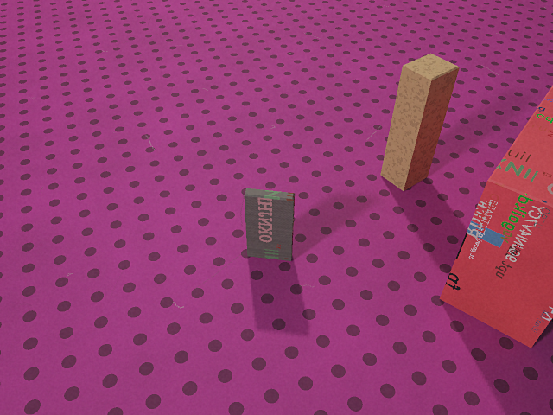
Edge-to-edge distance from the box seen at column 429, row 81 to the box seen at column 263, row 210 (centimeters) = 9.6
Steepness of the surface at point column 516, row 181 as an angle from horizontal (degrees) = 0
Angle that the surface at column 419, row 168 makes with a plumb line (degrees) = 0
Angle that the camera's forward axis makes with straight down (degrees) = 46
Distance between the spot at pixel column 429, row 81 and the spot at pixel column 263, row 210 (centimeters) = 12.0
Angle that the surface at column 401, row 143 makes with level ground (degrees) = 90
